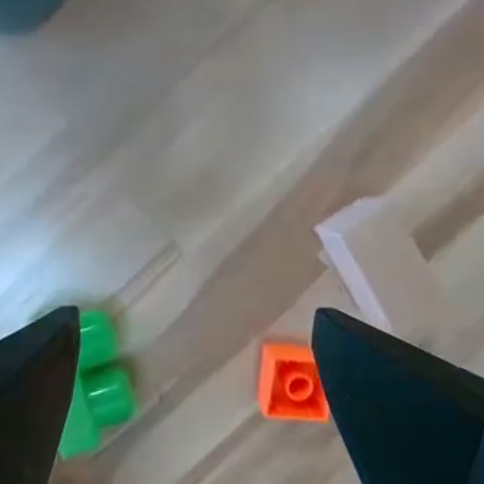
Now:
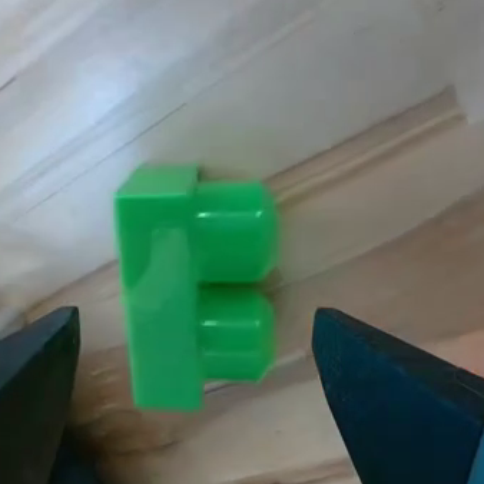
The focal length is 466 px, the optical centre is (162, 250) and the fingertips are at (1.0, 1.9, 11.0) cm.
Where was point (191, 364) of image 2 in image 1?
[87, 421]
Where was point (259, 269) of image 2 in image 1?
[110, 354]
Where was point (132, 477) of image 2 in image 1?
out of view
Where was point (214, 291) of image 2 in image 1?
[91, 373]
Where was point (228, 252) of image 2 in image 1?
[92, 348]
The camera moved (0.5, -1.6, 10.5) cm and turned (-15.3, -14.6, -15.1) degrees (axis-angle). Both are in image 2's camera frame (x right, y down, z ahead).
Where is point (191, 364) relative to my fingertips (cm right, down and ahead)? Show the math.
In image 1: (87, 421)
Lens distortion: small
Without the rotation = (87, 421) rotated by (15.3, 14.6, 15.1) degrees = (183, 280)
Disparity in y = 280 - 364 = -84 px
Pixels from centre = 280 - 250 = 30 px
Depth = (focal length * move down - pixels from centre * move ahead) / disparity = (466 * (-1.6) - 30 * 10.5) / (-84) = (-745.6 - 315) / (-84) = -1060.6 / (-84) = 12.6 cm
Right of the camera = (x - centre x) * depth / focal length = (191 - 162) * 12.6 / 466 = 0.8 cm
Down from the camera = (y - centre y) * depth / focal length = (364 - 250) * 12.6 / 466 = 3.1 cm
From the fingertips = (right, down, depth) - fingertips = (0.8, 3.1, 12.6) - (1.0, 1.9, 11.0) = (-0.2, 1.2, 1.6) cm
Would closing now pinch that exact spot? maybe
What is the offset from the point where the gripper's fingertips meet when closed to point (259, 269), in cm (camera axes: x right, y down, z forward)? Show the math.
In image 1: (110, 354)
Lens distortion: small
Without the rotation = (110, 354) rotated by (15.3, 14.6, 15.1) degrees = (220, 227)
Disparity in y = 227 - 269 = -42 px
Pixels from centre = 227 - 250 = -23 px
Depth = (focal length * move down - pixels from centre * move ahead) / disparity = (466 * (-1.6) - (-23) * 10.5) / (-42) = (-745.6 - (-241.5)) / (-42) = -504.1 / (-42) = 12.0 cm
Right of the camera = (x - centre x) * depth / focal length = (259 - 162) * 12.0 / 466 = 2.5 cm
Down from the camera = (y - centre y) * depth / focal length = (269 - 250) * 12.0 / 466 = 0.5 cm
From the fingertips = (right, down, depth) - fingertips = (2.5, 0.5, 12.0) - (1.0, 1.9, 11.0) = (1.5, -1.4, 1.0) cm
Would closing now pinch that exact spot? maybe
